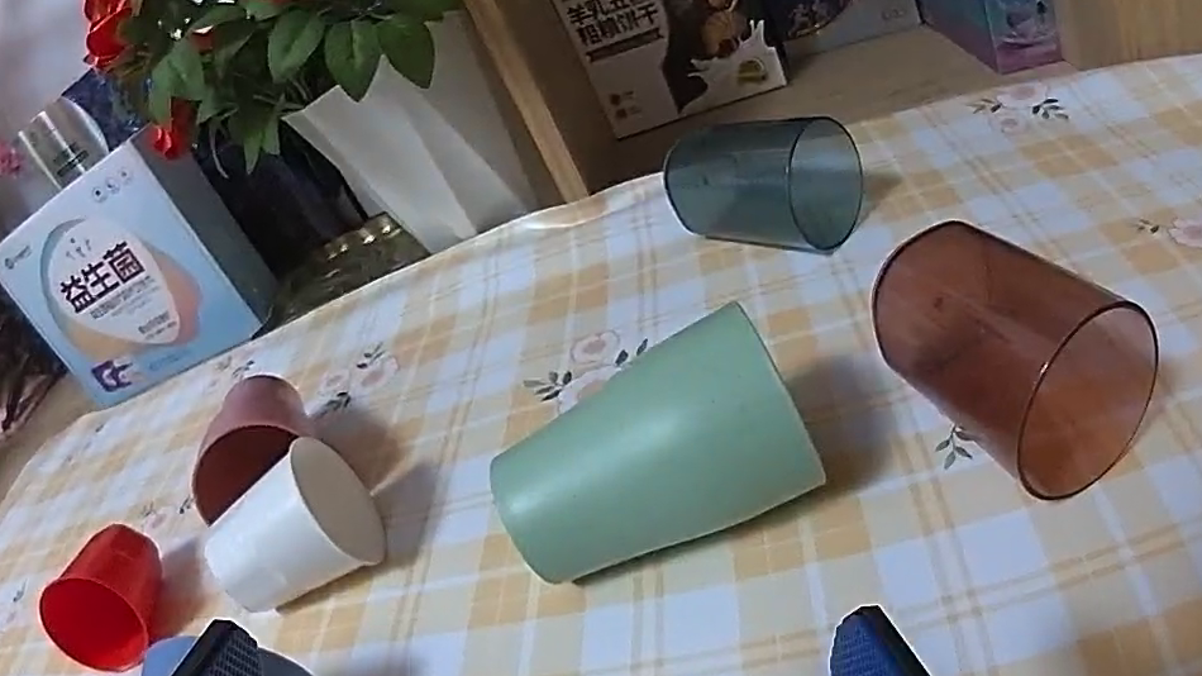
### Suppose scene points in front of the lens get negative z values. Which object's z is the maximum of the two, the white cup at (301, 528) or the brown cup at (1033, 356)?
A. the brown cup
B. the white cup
A

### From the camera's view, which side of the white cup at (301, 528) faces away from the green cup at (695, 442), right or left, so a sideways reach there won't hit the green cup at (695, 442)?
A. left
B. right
A

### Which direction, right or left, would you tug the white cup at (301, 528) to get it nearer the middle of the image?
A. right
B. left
A

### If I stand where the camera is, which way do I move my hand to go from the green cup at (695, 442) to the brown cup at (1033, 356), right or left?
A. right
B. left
A

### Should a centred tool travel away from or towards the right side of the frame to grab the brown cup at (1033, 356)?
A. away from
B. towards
B

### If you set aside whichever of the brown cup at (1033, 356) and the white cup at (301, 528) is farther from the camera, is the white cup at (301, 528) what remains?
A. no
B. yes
A

